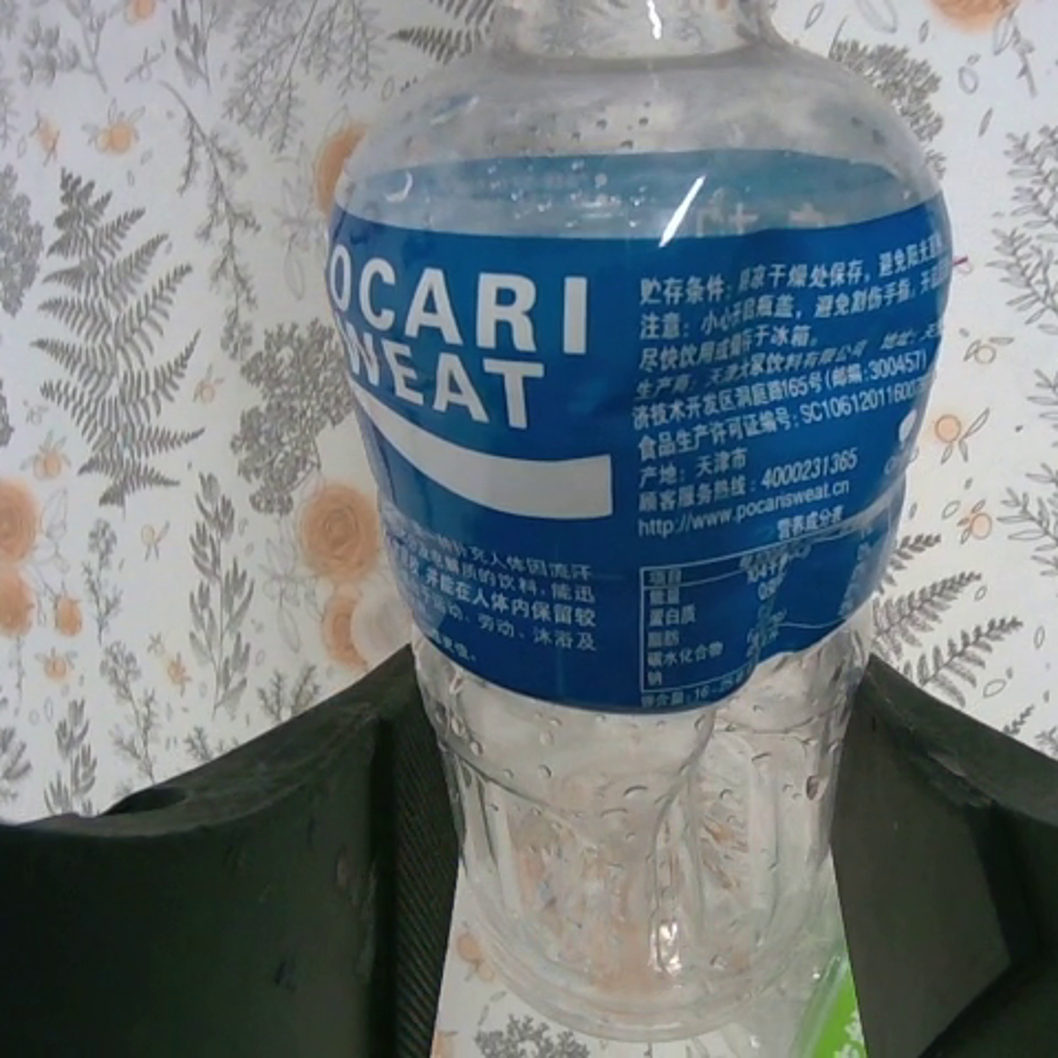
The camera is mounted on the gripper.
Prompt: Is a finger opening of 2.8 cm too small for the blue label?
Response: yes

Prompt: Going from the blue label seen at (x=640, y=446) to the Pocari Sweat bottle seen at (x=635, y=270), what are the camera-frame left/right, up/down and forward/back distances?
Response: left by 0.0 cm, up by 1.2 cm and back by 0.6 cm

